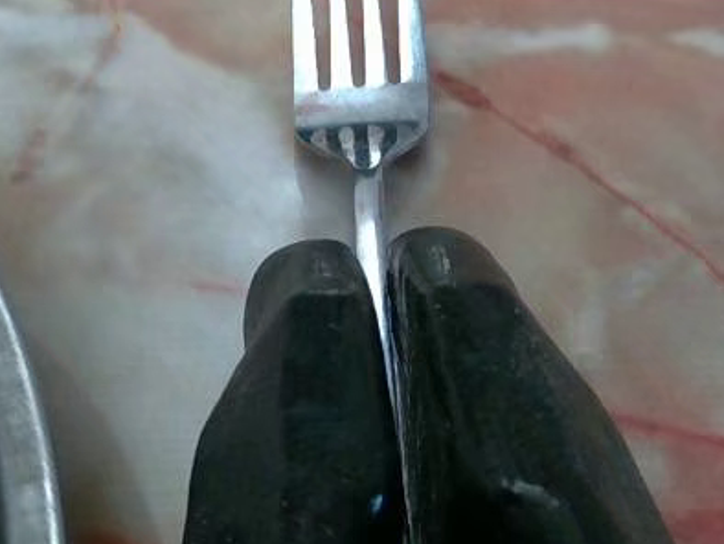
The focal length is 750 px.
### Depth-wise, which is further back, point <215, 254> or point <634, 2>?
point <634, 2>

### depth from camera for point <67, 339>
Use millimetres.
108

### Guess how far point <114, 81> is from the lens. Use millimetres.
139

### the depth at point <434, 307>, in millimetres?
84

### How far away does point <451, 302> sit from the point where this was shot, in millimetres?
85

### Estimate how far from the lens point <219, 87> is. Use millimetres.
139

